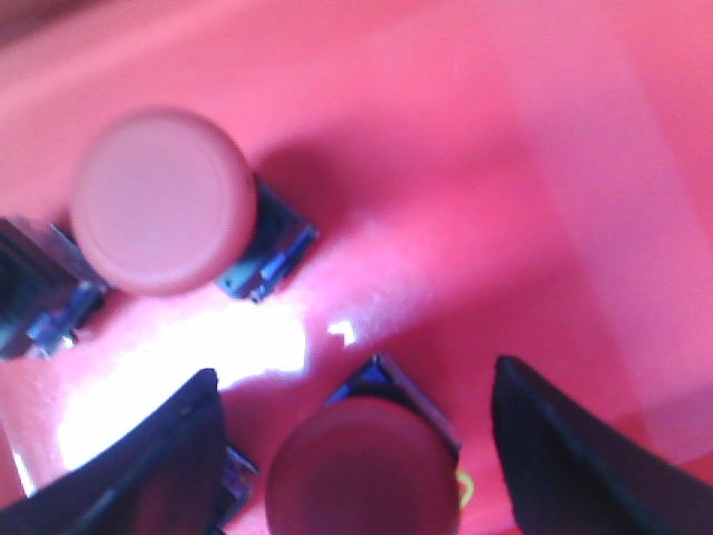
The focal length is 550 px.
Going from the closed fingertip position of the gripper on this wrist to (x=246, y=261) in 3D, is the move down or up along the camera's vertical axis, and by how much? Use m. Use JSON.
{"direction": "up", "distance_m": 0.030}

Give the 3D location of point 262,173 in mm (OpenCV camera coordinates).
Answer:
(-31, -27, 185)

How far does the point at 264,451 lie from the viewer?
0.588 ft

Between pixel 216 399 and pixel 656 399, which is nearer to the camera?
pixel 216 399

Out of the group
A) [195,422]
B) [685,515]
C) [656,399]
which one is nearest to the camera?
[685,515]

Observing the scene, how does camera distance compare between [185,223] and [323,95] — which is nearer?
[185,223]

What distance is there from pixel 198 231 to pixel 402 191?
0.294 ft

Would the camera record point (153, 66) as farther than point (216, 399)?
Yes

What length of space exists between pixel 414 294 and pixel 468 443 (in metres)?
0.050

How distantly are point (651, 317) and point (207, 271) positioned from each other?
0.139 metres

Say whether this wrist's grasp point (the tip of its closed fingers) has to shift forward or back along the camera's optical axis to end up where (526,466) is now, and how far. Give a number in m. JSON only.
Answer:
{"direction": "back", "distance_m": 0.020}

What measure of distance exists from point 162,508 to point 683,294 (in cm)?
16.2

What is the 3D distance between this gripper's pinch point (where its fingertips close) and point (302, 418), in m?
0.069

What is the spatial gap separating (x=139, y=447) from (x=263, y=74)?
0.138 m

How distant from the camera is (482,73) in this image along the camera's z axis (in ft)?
0.597

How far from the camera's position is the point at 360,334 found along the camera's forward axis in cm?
17.9

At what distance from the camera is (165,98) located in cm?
18.9

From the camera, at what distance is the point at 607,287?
0.573ft

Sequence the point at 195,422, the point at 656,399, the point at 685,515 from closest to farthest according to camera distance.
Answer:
the point at 685,515, the point at 195,422, the point at 656,399

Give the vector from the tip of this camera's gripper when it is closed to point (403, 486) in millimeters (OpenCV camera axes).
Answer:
(6, 9, -19)

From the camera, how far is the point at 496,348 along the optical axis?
0.176 metres

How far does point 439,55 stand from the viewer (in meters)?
0.183

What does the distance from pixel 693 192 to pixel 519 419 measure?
0.391ft

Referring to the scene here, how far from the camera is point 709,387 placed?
170mm

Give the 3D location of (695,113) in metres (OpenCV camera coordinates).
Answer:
(0.108, -0.045, 0.175)

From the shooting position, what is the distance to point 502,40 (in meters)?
0.182

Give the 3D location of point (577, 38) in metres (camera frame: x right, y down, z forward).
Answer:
(0.073, -0.070, 0.180)
